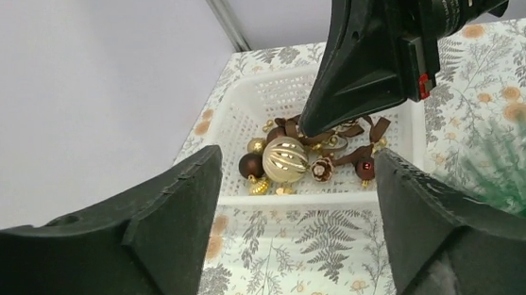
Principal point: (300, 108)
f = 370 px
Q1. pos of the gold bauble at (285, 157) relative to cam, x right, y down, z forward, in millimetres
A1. (-23, 76, 577)

